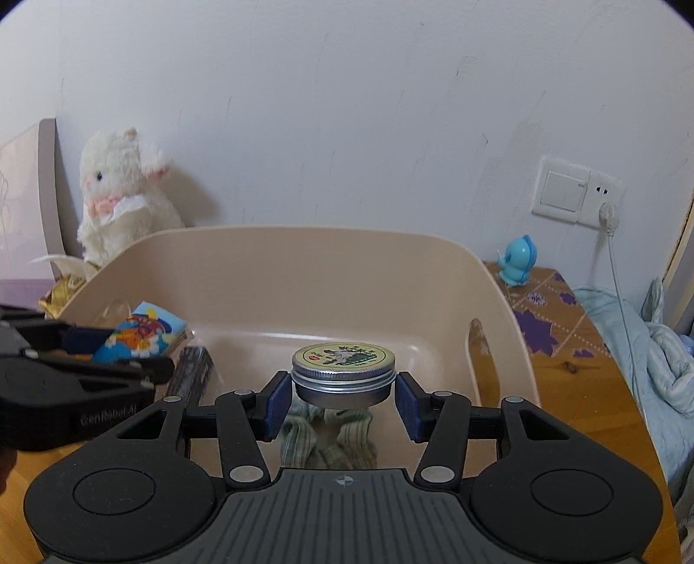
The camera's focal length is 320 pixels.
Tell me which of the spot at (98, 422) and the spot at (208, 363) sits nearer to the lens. spot at (98, 422)
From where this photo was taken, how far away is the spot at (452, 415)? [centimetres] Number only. 8.3
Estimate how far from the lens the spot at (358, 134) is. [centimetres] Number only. 36.3
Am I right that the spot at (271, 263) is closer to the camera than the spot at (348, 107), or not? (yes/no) Yes
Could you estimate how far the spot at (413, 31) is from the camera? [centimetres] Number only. 27.2
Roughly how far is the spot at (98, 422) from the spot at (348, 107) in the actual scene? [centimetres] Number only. 39.2
